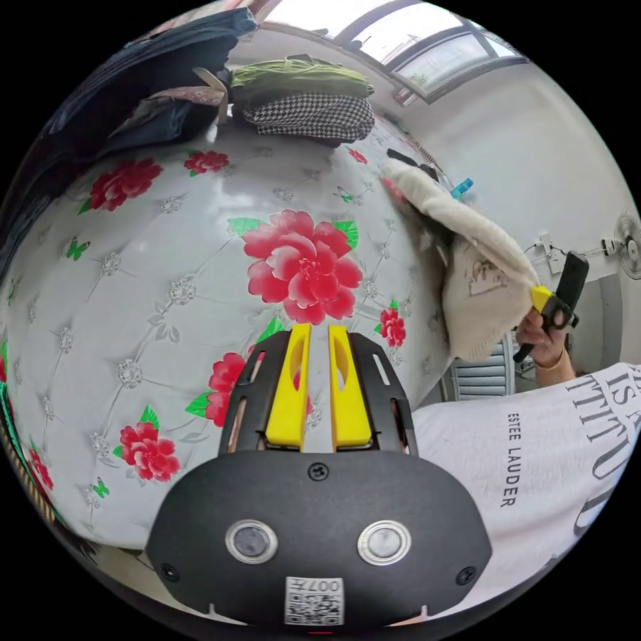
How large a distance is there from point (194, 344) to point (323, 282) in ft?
0.691

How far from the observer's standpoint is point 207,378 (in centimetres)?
19.7

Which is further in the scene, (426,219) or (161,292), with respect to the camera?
(426,219)

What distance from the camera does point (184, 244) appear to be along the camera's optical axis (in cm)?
20.5

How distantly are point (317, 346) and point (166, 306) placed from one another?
21.4cm

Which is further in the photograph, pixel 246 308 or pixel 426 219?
pixel 426 219

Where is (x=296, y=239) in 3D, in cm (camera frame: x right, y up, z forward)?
(-4.5, 14.5, 29.3)

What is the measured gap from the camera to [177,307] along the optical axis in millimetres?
192

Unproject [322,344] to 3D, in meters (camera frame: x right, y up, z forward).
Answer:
(0.000, -0.027, 0.278)

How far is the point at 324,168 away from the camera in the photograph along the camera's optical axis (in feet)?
1.249

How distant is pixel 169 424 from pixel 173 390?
4.5cm

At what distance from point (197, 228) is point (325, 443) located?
36.5cm

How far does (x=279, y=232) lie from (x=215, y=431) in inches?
11.96

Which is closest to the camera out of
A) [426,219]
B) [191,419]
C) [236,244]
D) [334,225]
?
[191,419]

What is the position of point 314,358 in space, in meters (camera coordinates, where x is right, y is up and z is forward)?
(-0.012, -0.047, 0.267)

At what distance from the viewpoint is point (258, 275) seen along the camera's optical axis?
252 millimetres

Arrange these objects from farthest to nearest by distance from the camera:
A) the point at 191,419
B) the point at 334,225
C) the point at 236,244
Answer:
the point at 334,225
the point at 236,244
the point at 191,419

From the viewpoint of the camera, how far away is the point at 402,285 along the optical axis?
41.4 centimetres

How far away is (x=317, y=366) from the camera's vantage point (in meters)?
0.266

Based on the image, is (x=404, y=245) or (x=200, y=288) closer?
(x=200, y=288)

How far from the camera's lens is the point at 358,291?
33.7 cm

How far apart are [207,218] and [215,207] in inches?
0.98

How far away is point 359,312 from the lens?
1.077ft
